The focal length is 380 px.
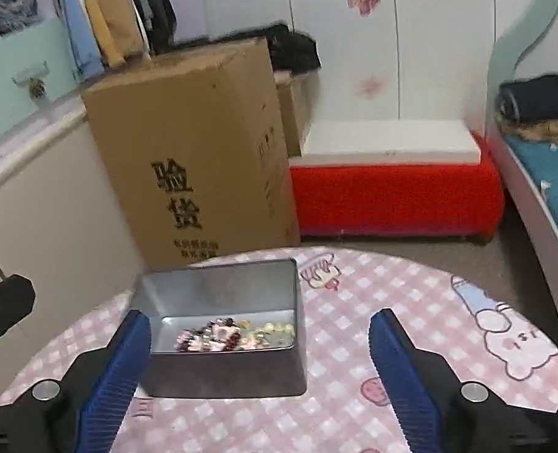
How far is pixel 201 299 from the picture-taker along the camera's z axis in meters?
0.362

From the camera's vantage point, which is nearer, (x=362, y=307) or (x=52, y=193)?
(x=362, y=307)

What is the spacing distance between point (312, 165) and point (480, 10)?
0.903 m

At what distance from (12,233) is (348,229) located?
111.5cm

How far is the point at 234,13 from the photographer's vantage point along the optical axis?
133.5 cm

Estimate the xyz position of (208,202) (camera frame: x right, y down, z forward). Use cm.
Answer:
(-18.8, -6.4, 100.8)

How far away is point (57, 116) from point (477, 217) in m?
1.438

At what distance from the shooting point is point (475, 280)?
1.218 meters

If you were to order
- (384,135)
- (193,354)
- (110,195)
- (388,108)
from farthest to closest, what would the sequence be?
(388,108), (384,135), (110,195), (193,354)

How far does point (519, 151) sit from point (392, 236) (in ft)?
1.999

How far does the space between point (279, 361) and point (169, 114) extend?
2.454ft

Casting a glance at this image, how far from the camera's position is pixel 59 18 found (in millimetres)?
873

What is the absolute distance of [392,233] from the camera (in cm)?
139.0

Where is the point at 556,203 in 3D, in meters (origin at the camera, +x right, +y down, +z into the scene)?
(0.758, -0.057, 0.838)

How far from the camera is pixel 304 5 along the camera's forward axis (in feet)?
4.176

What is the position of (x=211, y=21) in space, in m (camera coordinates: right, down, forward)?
(-0.265, -0.830, 1.367)

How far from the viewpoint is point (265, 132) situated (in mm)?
1003

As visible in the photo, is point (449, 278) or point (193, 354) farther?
point (449, 278)

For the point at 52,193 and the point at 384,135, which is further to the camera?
the point at 384,135

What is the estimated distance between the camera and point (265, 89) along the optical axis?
100.1cm

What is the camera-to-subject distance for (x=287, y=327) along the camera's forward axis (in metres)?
0.333

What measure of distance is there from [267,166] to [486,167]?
764 mm

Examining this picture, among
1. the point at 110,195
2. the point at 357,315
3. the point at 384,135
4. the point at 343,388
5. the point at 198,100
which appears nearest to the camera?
the point at 343,388
